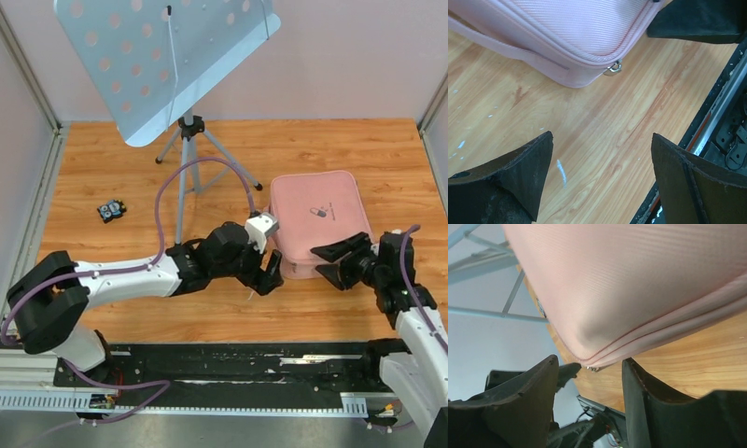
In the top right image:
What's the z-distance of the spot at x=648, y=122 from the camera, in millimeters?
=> About 273 millimeters
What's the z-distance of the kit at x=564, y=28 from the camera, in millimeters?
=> About 144 millimeters
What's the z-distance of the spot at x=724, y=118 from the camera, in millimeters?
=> About 311 millimeters
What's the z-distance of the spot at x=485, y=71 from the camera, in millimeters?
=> About 216 millimeters
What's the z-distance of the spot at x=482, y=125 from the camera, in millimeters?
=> About 212 millimeters
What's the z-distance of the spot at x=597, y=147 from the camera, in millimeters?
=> About 248 millimeters
